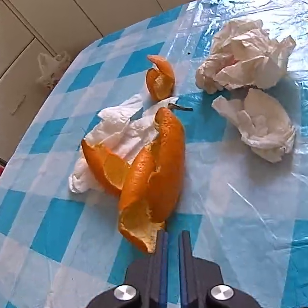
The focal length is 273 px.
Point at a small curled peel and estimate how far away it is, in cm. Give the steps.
Pixel: (161, 81)
Endpoints: (145, 78), (175, 78)
Apparent size = 175 − 145 = 30 px
Real size ≈ 2.9 cm
Depth = focal length × real size ÷ apparent size = 273 × 2.9 ÷ 30 = 26.4 cm
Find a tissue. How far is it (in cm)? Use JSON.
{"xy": [121, 129], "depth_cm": 22.5}
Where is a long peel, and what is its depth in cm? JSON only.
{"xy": [156, 169], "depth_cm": 17.3}
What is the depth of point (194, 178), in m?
0.186
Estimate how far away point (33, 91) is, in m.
1.306
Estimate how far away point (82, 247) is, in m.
0.201
